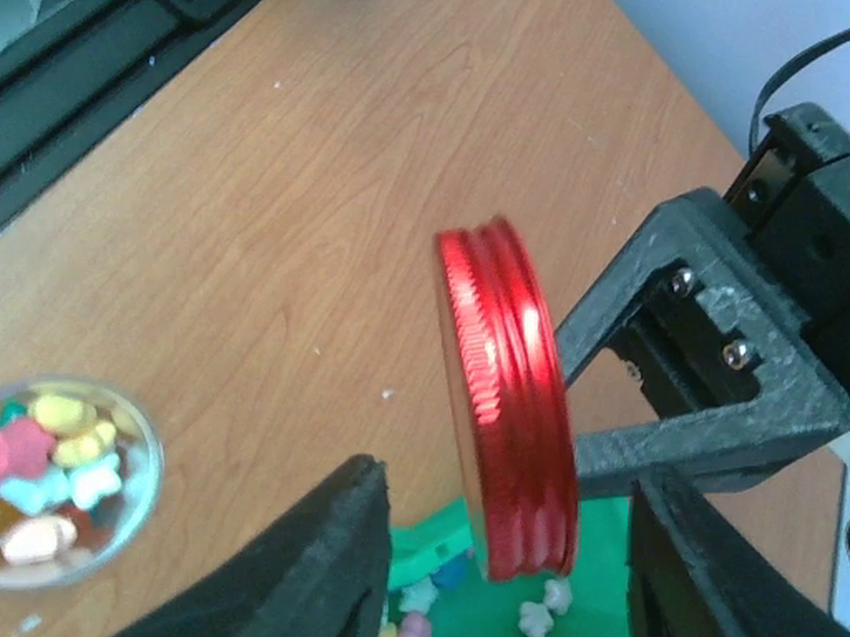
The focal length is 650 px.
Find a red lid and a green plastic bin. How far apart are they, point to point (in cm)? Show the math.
Red lid: pixel (498, 337), depth ≈ 9.8 cm
Green plastic bin: pixel (472, 616), depth ≈ 38.6 cm
Difference across the image ≈ 20.0 cm
Depth difference = 38.6 - 9.8 = 28.8 cm
Straight-line distance = sqrt(difference across the image^2 + depth difference^2) = sqrt(20.0^2 + 28.8^2) = 35.1 cm
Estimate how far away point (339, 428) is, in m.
0.369
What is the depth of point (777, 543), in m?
0.595
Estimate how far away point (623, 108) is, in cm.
60.8
